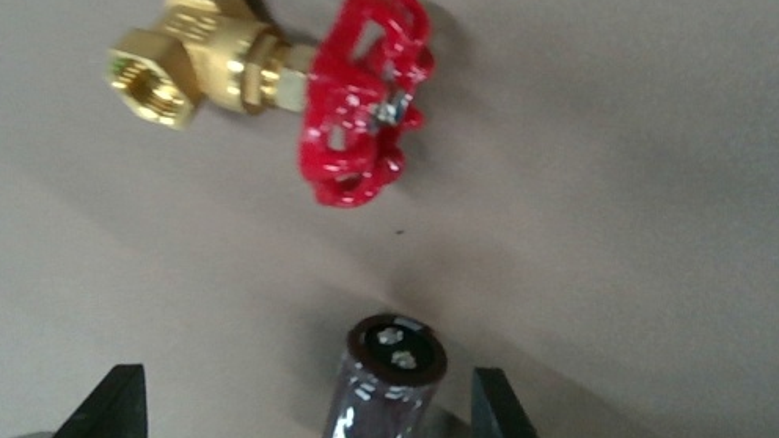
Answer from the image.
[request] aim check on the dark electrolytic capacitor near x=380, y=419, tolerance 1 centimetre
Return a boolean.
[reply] False
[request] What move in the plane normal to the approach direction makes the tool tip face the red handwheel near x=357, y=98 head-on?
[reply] 1.3 centimetres right; 8.1 centimetres up
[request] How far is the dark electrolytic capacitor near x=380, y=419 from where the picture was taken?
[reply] 16.8 centimetres
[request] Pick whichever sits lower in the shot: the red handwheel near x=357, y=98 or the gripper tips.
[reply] The gripper tips
